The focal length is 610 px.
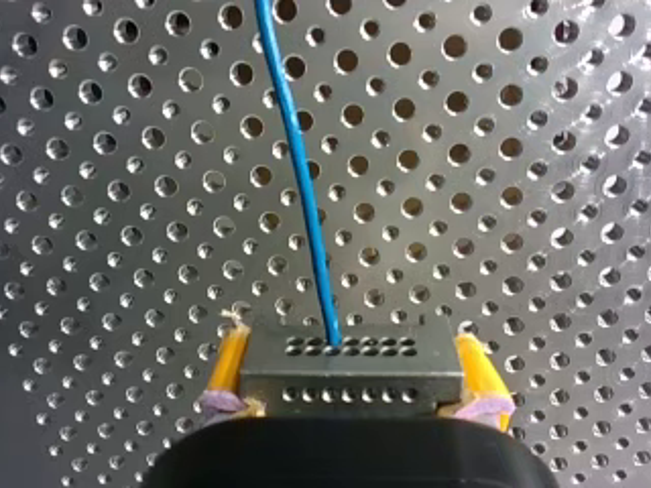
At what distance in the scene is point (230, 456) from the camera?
0.077 metres

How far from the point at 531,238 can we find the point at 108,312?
188mm

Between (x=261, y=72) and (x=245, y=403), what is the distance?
15.2 cm

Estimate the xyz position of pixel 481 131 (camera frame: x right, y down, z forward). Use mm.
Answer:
(60, -44, 237)

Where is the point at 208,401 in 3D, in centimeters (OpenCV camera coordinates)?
(-2.1, 2.9, 11.2)

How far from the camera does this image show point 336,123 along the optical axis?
239mm

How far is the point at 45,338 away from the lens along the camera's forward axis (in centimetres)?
28.6

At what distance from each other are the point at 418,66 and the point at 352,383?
0.152 metres

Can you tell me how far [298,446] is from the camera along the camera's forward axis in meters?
0.077

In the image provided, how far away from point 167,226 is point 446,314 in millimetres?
127

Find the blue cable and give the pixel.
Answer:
[304, 173]

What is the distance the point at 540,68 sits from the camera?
229 millimetres

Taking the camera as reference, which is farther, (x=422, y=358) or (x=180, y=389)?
(x=180, y=389)

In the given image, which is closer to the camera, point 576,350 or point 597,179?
point 597,179

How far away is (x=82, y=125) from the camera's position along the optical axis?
24.7cm

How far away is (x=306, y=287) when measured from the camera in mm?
270

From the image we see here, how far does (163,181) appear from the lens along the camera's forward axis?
0.256 m

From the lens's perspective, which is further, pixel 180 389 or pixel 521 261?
pixel 180 389

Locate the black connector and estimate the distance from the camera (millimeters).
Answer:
(348,377), 111 millimeters
